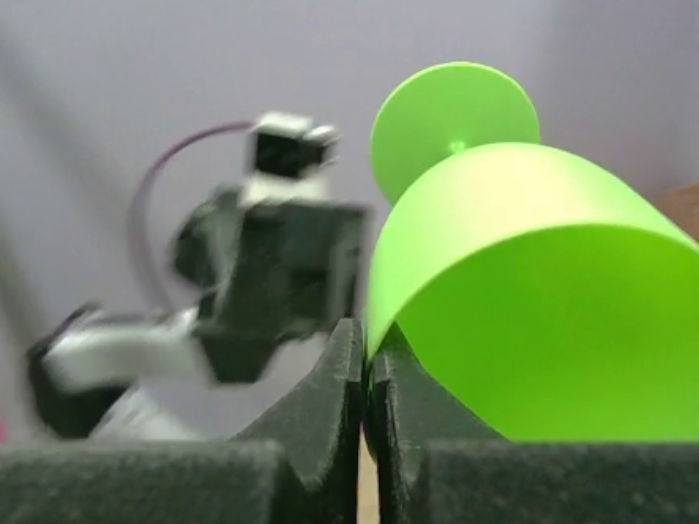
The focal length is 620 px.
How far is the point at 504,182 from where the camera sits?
0.138 m

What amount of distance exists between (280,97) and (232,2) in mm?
126

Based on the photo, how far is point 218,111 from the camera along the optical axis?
79.9 centimetres

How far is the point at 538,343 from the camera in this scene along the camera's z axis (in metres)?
0.179

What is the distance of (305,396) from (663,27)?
100.9cm

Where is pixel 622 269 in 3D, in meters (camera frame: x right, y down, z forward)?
(0.074, 0.002, 0.164)

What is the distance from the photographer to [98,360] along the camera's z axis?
0.622 metres

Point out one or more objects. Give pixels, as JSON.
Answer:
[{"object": "glass", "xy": [553, 305]}]

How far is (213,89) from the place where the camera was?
2.582ft

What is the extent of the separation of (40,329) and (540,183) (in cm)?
87.3

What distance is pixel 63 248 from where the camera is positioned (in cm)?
82.4

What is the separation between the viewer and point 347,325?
0.138 m

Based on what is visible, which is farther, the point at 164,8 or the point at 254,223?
the point at 164,8

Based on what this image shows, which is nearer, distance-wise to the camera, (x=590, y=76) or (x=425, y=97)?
(x=425, y=97)

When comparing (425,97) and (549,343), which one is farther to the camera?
(425,97)

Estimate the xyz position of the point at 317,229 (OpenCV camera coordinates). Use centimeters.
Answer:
(-2.1, -2.2, 43.2)

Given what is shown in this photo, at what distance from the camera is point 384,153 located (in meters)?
0.266

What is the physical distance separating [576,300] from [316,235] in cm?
27.2
